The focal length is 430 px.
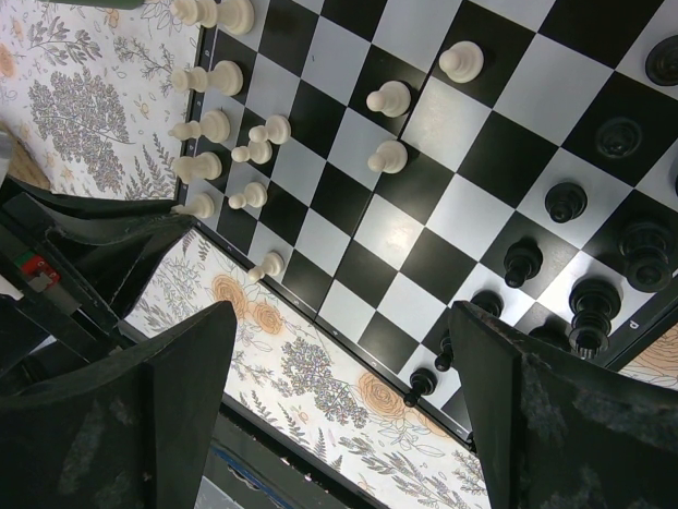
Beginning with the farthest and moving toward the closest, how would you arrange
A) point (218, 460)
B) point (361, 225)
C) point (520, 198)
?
point (218, 460), point (361, 225), point (520, 198)

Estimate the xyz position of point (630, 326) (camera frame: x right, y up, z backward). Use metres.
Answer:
(0.125, -0.031, -0.180)

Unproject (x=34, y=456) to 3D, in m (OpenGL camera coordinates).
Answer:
(-0.040, -0.027, -0.056)

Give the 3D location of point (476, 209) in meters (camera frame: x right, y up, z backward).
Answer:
(0.064, 0.021, -0.198)

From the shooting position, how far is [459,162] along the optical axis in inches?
7.68

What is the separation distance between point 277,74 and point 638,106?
0.169m

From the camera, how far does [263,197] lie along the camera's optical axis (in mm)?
264

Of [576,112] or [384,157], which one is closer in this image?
[576,112]

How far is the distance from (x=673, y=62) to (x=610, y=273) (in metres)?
0.081

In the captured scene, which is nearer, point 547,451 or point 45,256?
point 547,451

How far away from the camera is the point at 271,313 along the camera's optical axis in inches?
13.00

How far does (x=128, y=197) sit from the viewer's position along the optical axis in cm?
38.2

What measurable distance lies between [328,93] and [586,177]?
0.127 metres

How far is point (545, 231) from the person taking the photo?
0.185 metres

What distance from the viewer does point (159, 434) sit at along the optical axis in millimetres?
90

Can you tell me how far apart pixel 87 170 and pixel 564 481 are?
44.7 cm

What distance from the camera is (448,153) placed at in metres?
0.196

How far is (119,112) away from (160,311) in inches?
7.33

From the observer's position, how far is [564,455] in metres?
0.072

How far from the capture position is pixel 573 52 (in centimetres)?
15.8

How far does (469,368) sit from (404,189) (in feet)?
0.364

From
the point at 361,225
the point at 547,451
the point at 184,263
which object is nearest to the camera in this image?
the point at 547,451

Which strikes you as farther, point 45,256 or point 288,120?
point 288,120
